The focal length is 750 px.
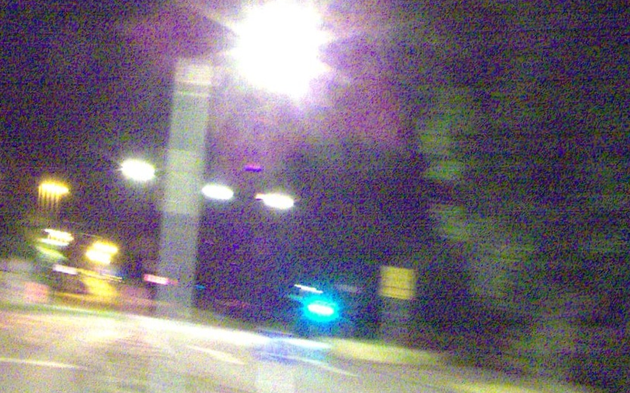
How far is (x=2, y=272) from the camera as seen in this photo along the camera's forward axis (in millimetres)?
37543

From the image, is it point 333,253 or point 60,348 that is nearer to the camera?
point 60,348

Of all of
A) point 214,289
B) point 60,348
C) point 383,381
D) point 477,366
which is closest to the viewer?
point 60,348

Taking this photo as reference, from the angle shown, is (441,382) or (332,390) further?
(441,382)

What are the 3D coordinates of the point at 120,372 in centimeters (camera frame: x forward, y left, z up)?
(1110, 302, -261)

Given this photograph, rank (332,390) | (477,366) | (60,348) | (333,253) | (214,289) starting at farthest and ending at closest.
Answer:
(214,289) > (333,253) > (477,366) > (60,348) > (332,390)

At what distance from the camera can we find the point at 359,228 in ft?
206

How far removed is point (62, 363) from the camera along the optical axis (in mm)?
12777

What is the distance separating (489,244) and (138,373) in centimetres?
859

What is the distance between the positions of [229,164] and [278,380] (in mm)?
64747

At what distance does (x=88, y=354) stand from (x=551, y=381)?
984 centimetres

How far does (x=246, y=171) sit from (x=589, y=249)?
66.4 meters

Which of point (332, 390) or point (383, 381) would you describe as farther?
point (383, 381)

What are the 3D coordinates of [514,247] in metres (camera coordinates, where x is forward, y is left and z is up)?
(16.53, -4.20, -1.08)

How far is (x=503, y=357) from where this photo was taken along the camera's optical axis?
25157 mm

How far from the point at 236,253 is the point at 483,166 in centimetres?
4751

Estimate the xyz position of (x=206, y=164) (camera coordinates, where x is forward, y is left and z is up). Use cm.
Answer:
(7879, 1147, 324)

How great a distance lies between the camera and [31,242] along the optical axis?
138 feet

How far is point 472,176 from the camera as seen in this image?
19.6 meters

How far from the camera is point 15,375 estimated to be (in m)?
10.5

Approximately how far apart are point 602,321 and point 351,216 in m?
36.7

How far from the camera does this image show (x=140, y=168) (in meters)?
40.5

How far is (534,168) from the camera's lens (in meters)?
16.2
